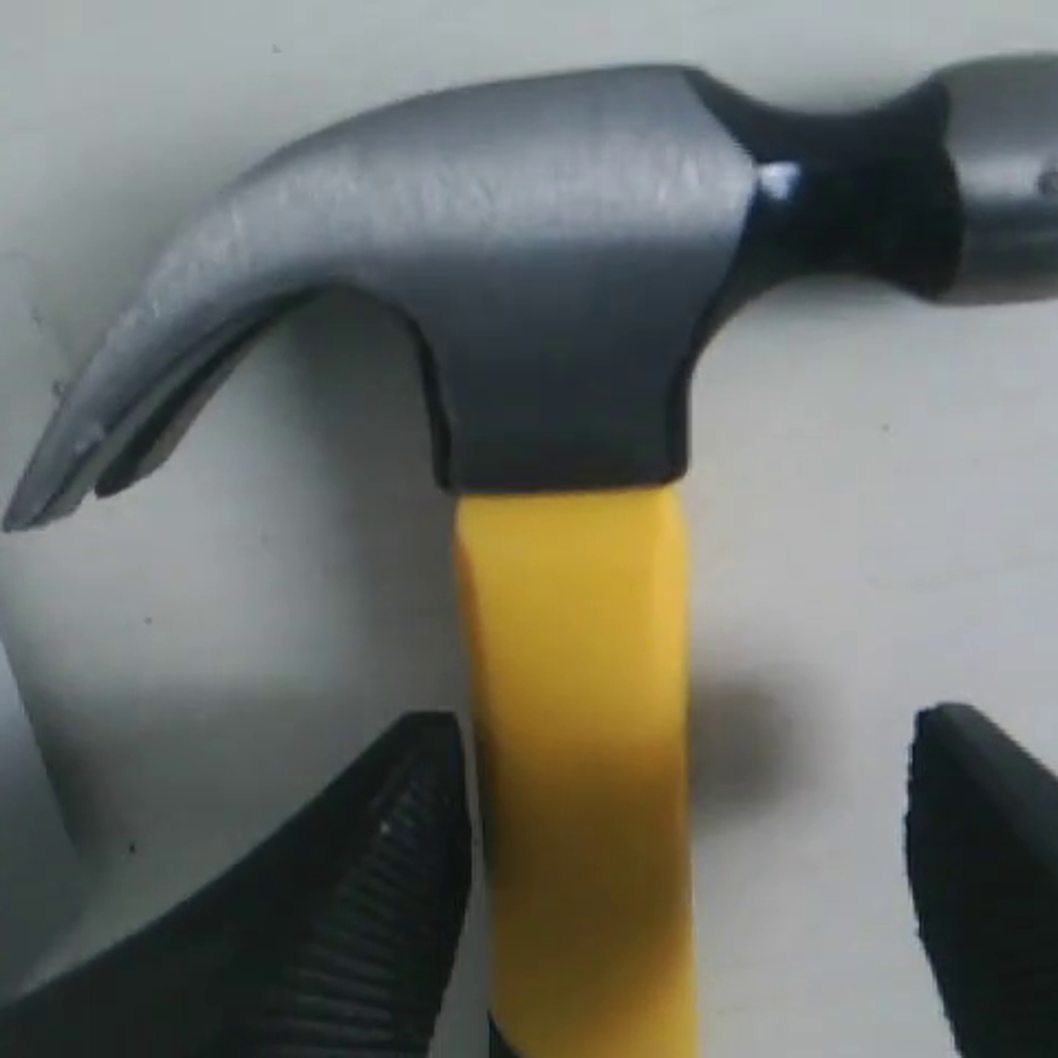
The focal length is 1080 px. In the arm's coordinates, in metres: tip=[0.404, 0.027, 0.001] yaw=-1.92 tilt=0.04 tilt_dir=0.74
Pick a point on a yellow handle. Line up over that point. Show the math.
Yellow handle: at (571, 578)
Going straight down, the gripper lands at: (692, 786)
Offset right in the picture: about -0.013 m
Offset up in the picture: about 0.025 m
Picture right, in the arm's axes = (cos(yaw), sin(yaw)) = (cos(-1.92), sin(-1.92)) = (-0.342, -0.940)
Picture up, in the arm's axes = (-sin(yaw), cos(yaw)) = (0.940, -0.342)
Move = offset right * picture right + offset up * picture up = -0.013 * (-0.342, -0.940) + 0.025 * (0.940, -0.342) = (0.028, 0.004) m
New position = tip + move = (0.404, 0.027) + (0.028, 0.004) = (0.432, 0.031) m
Distance to move = sqrt(0.028^2 + 0.004^2) = 0.028 m
Lined up to begin with (within 0.02 m)? 0.028 >= 0.02, so no
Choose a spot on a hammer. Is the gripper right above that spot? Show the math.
Hammer: at (565, 230)
Going straight down, the gripper lands at: (692, 786)
Offset right in the picture: about -0.013 m
Offset up in the picture: about 0.060 m
Picture right, in the arm's axes = (cos(yaw), sin(yaw)) = (cos(-1.92), sin(-1.92)) = (-0.342, -0.940)
Picture up, in the arm's axes = (-sin(yaw), cos(yaw)) = (0.940, -0.342)
Move = offset right * picture right + offset up * picture up = -0.013 * (-0.342, -0.940) + 0.060 * (0.940, -0.342) = (0.061, -0.008) m
New position = tip + move = (0.404, 0.027) + (0.061, -0.008) = (0.465, 0.019) m
Distance to move = sqrt(0.061^2 + (-0.008)^2) = 0.062 m
Lined up (within 0.02 m)? 0.062 >= 0.02, so no
